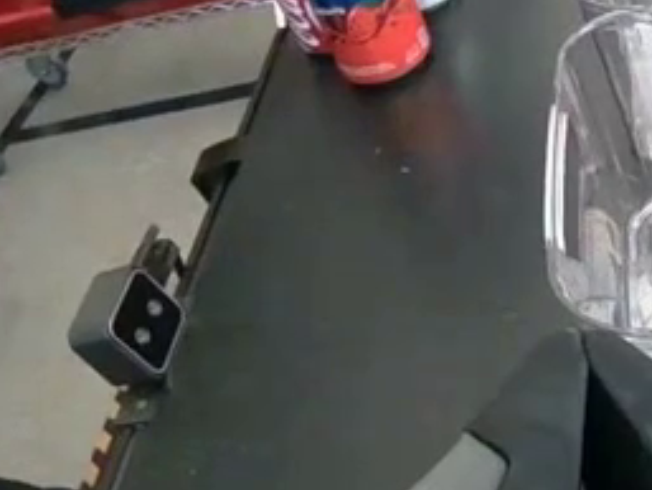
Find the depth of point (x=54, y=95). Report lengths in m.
About 2.812 metres
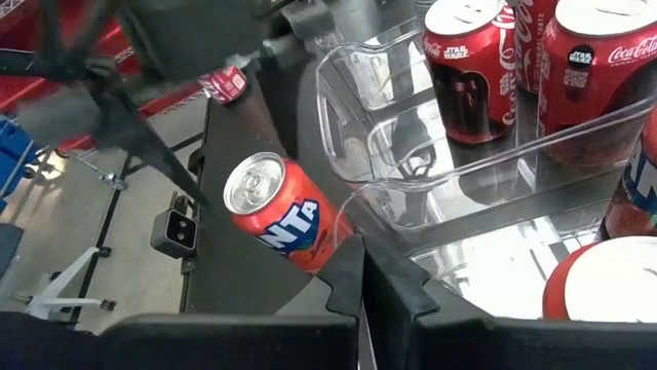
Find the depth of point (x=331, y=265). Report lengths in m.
About 0.079 metres
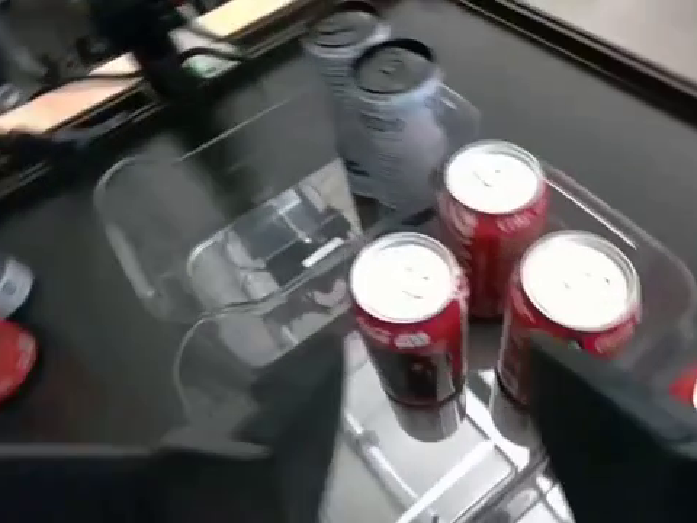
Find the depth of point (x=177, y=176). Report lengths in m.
About 0.517 metres
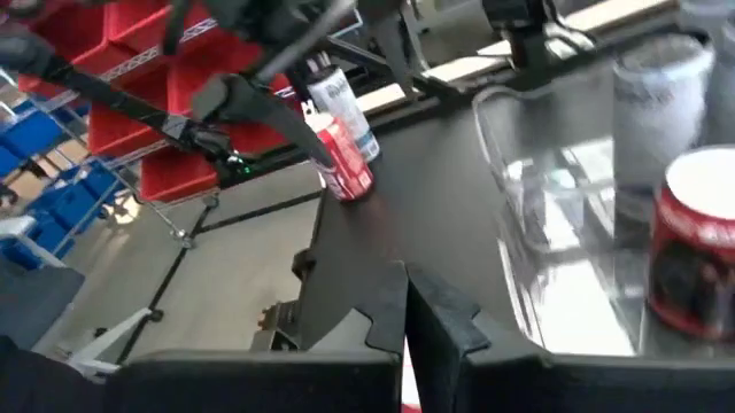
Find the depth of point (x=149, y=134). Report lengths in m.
About 1.784 metres
